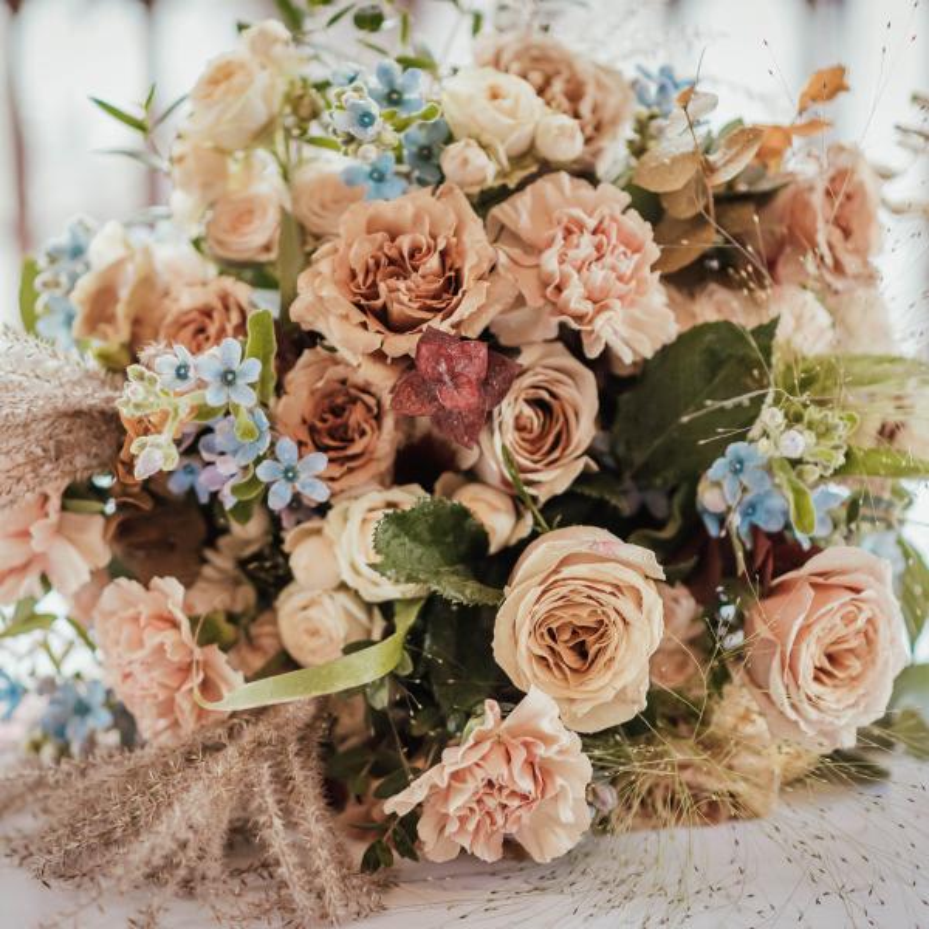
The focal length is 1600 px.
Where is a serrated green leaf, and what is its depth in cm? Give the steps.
Location: (692, 401)
Edge pixels: (624, 473), (771, 321)
Size in the image = sqrt((771 - 624)**2 + (473 - 321)**2) = 211 px
Real size ~ 8.4 cm
Depth = focal length * real size / size in the image = 1600 * 8.4 / 211 = 63.7 cm
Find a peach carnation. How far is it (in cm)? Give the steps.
Location: (401, 276)
Edge pixels: (291, 315), (490, 243)
Size in the image = sqrt((490 - 291)**2 + (315 - 243)**2) = 212 px
Real size ~ 7.8 cm
Depth = focal length * real size / size in the image = 1600 * 7.8 / 212 = 58.9 cm
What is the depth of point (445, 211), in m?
0.603
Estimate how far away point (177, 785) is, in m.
0.560
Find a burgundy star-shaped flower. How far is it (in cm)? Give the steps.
Location: (454, 384)
Edge pixels: (392, 400), (519, 367)
Size in the image = sqrt((519 - 392)**2 + (400 - 367)**2) = 131 px
Real size ~ 4.8 cm
Depth = focal length * real size / size in the image = 1600 * 4.8 / 131 = 58.6 cm
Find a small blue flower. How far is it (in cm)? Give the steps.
Location: (76, 713)
Edge pixels: (50, 737), (106, 688)
Size in the image = sqrt((106 - 50)**2 + (737 - 688)**2) = 74 px
Real size ~ 3.3 cm
Depth = focal length * real size / size in the image = 1600 * 3.3 / 74 = 71.4 cm
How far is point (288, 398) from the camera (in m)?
0.620
